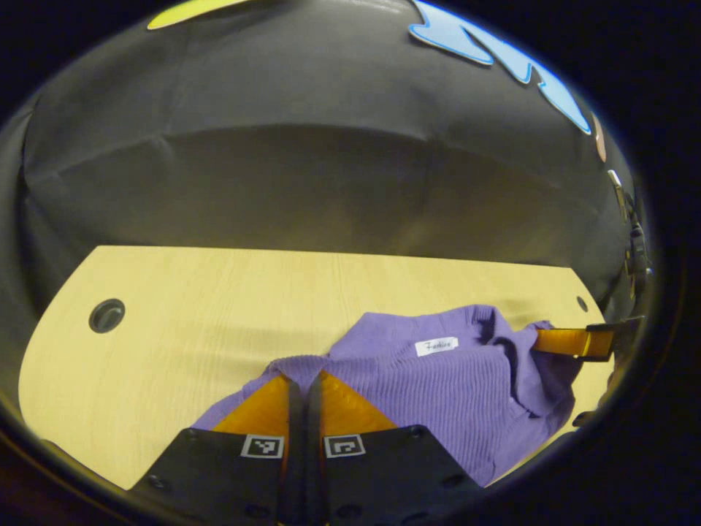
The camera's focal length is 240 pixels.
camera proximity pixel (468,218) vs the pale wooden table seen at (201,307) = pale wooden table seen at (201,307)
distance camera to pixel (136,401) (centimeters) = 10.5
dist pixel (148,153) to the pale wooden table seen at (201,307) (centimeters) = 26.4
depth of pixel (133,260) (centimeters) = 24.9
distance camera to pixel (215,291) (centimeters) = 23.9
pixel (231,99) camera distance (centimeters) = 18.6
pixel (308,154) z distance from camera (centimeters) = 25.1
